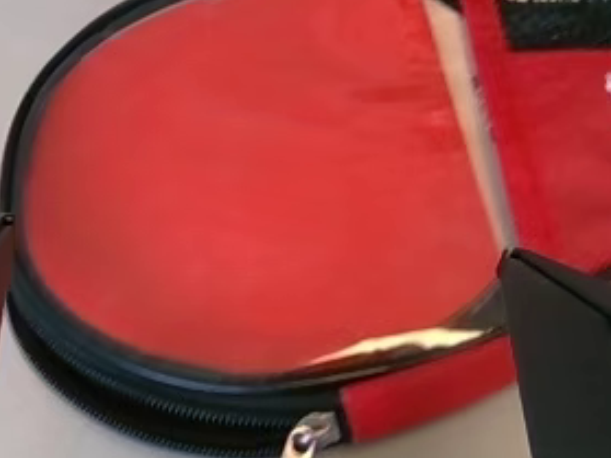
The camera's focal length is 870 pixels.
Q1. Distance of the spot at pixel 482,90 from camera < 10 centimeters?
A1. No

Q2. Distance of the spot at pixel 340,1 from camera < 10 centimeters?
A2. No

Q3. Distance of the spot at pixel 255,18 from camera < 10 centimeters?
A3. No

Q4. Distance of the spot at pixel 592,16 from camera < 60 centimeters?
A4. Yes

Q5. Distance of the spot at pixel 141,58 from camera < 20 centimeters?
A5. No

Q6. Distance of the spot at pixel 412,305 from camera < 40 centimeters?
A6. Yes

